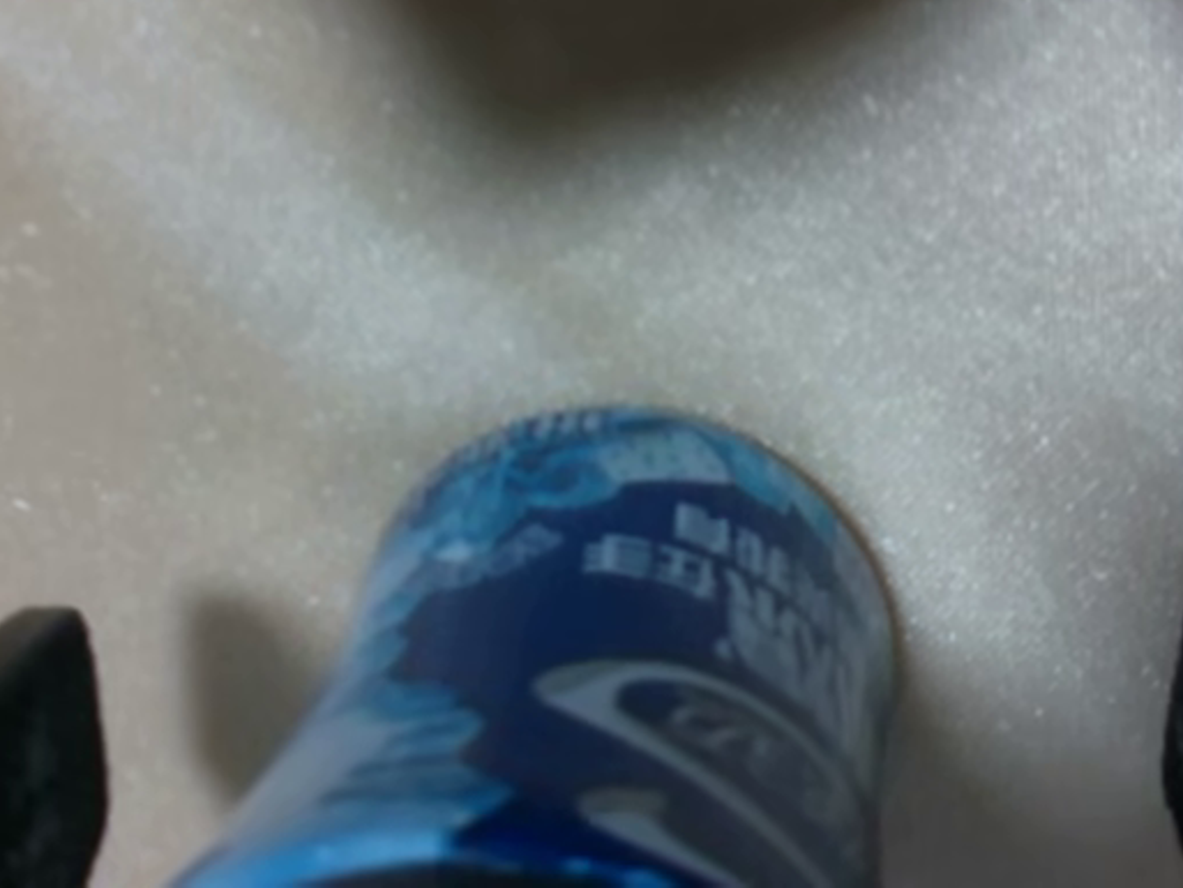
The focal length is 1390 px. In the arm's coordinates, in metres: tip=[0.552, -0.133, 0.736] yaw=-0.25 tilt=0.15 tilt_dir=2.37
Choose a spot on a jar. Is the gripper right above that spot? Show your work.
Jar: pixel (635, 706)
Where the gripper would land: (647, 630)
Gap right in the image ≈ 0.002 m
Gap up in the image ≈ 0.017 m (measured parallel to the ground, though from here the point appears below the landing spot)
Image right, in the arm's axes = (cos(yaw), sin(yaw)) = (cos(-0.25), sin(-0.25)) = (0.969, -0.247)
Image up, in the arm's axes = (-sin(yaw), cos(yaw)) = (0.247, 0.969)
Move = gap right × image right + gap up × image up = 0.002 × (0.969, -0.247) + 0.017 × (0.247, 0.969) = (0.006, 0.016) m
Target = tip + move = (0.552, -0.133) + (0.006, 0.016) = (0.558, -0.117) m
Distance to move = √(0.006² + 0.016²) = 0.017 m
Lined up (within 0.02 m)? 0.017 < 0.02, so yes
